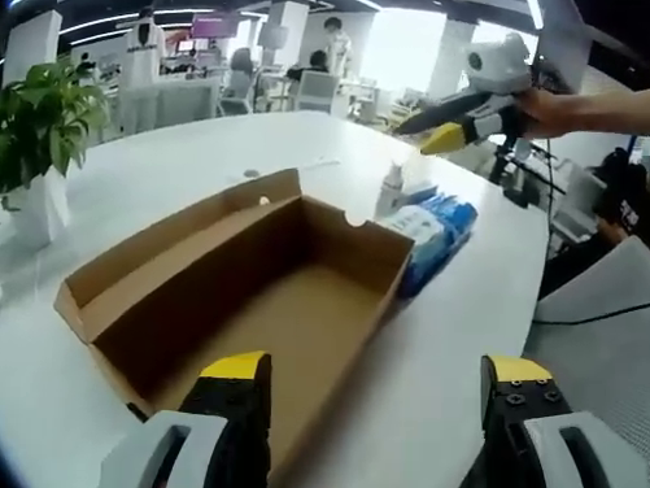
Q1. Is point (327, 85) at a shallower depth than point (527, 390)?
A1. no

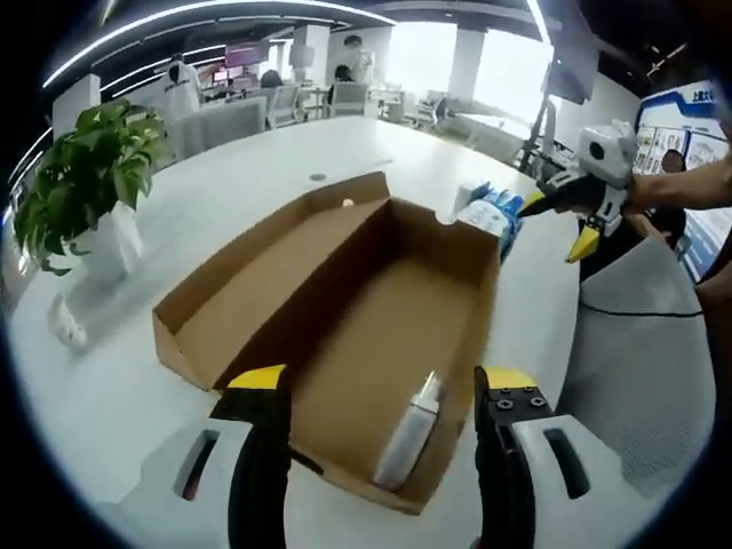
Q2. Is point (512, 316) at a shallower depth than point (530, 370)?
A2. no

